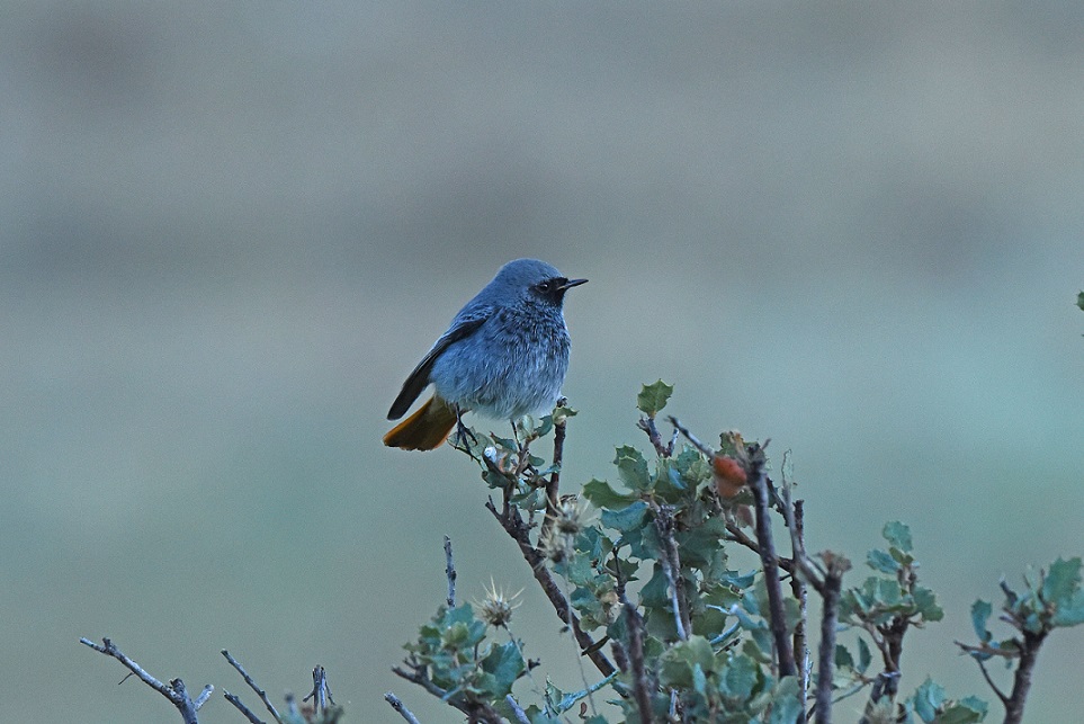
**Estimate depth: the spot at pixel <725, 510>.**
I'd estimate 1021 millimetres.

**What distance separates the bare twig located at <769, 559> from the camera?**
924 millimetres.

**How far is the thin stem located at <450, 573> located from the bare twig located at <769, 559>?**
Roughly 214 millimetres.

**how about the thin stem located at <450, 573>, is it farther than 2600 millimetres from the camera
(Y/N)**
N.

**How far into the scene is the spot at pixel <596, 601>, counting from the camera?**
Estimated at 1020 millimetres.

